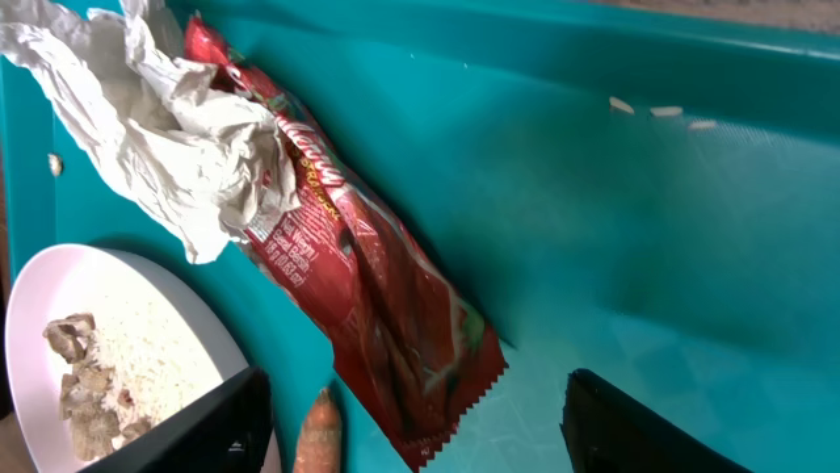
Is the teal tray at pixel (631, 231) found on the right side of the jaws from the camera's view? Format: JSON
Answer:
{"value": true}
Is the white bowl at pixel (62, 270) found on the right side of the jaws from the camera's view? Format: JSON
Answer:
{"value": false}
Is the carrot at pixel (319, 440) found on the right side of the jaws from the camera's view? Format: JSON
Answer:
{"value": false}
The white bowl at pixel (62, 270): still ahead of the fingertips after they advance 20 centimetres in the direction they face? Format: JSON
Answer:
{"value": false}
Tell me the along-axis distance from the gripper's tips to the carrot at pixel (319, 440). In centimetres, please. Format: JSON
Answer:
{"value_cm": 3.7}
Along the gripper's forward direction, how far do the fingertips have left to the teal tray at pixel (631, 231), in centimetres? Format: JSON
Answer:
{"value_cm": 2.9}
